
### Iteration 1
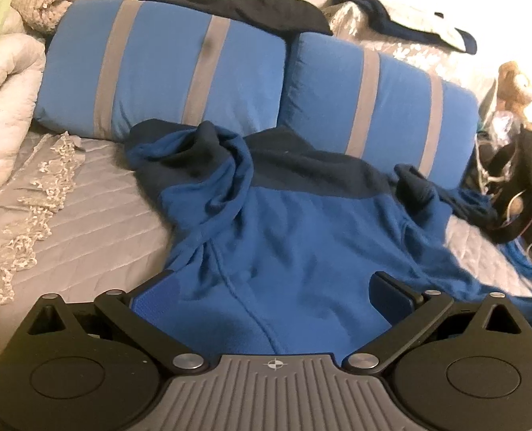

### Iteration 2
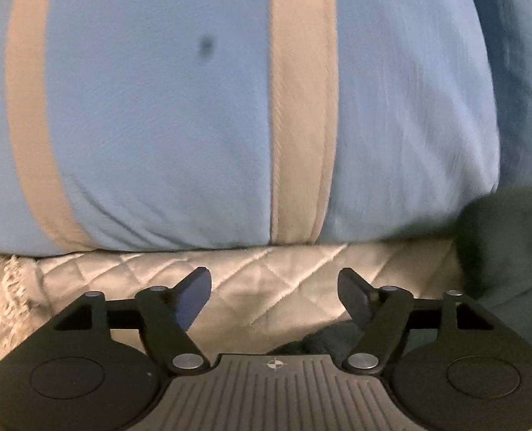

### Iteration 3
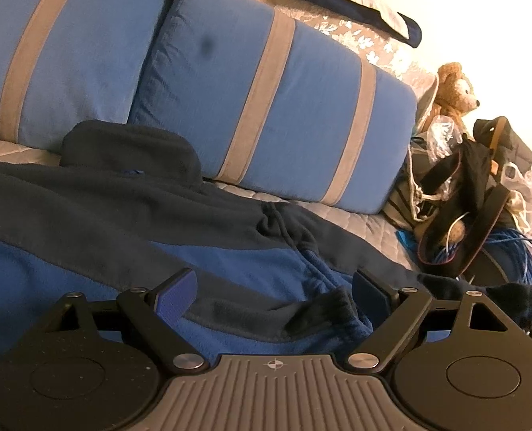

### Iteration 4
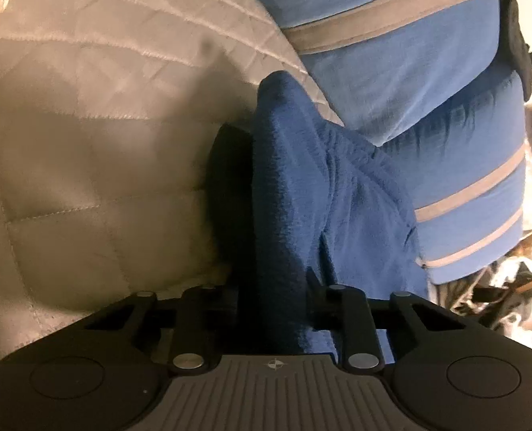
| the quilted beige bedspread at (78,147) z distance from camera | 10.1 cm |
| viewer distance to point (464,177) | 42.9 cm |
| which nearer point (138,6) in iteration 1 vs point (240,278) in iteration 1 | point (240,278) in iteration 1 |
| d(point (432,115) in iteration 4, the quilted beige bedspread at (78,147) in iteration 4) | 43.6 cm |
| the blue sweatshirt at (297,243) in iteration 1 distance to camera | 41.7 cm |
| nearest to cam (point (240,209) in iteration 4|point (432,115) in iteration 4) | point (240,209) in iteration 4 |
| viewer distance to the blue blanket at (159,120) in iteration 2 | 18.3 cm |
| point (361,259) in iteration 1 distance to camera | 42.8 cm |
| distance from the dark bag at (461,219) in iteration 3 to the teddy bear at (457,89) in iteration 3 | 50.9 cm |
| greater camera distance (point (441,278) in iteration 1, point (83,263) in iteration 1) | point (441,278) in iteration 1 |
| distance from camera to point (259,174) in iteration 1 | 52.6 cm |
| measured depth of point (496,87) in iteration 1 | 70.3 cm |
